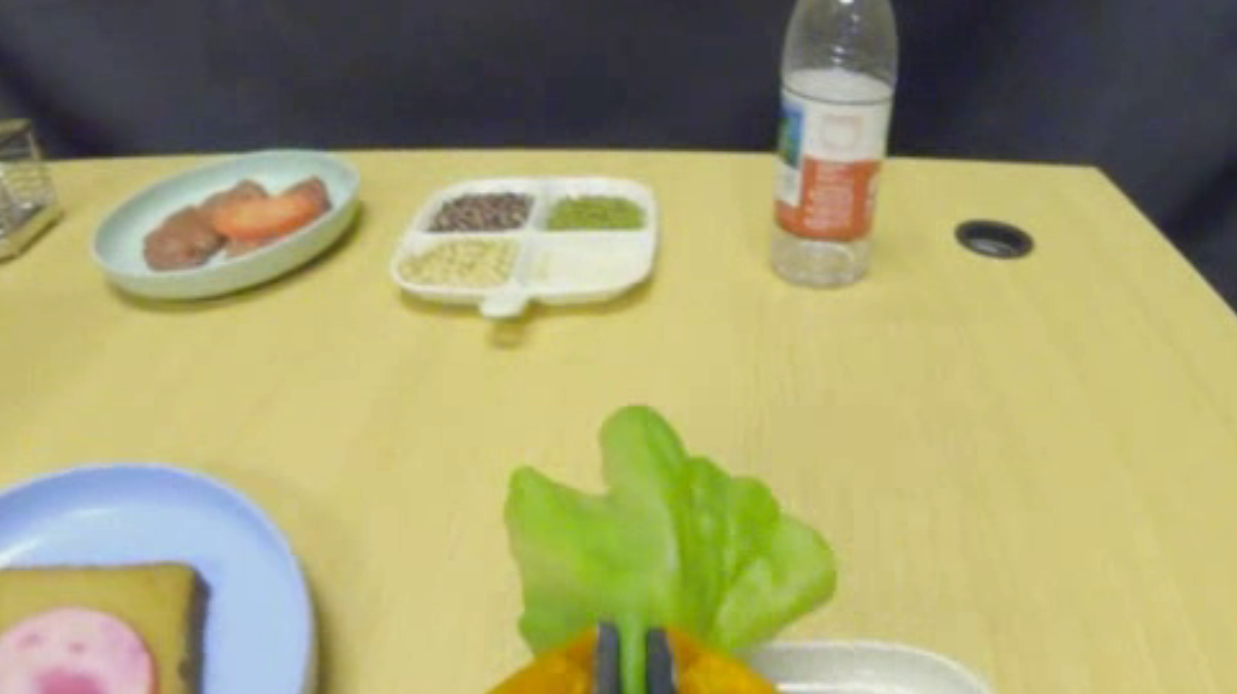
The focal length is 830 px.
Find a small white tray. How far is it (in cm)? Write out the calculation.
Position in the image: (574, 266)
Endpoints: (396, 251), (656, 242)
Apparent size = √((656 − 396)² + (251 − 242)²) = 260 px
True size ≈ 16.6 cm
Distance = focal length × true size ÷ apparent size = 830 × 16.6 ÷ 260 = 53.0 cm
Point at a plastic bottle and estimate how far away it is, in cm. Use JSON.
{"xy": [847, 26], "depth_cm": 41.6}
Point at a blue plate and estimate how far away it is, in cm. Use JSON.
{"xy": [93, 515], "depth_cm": 27.9}
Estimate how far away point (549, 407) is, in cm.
39.2
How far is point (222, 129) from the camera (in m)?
0.803
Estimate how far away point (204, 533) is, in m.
0.277
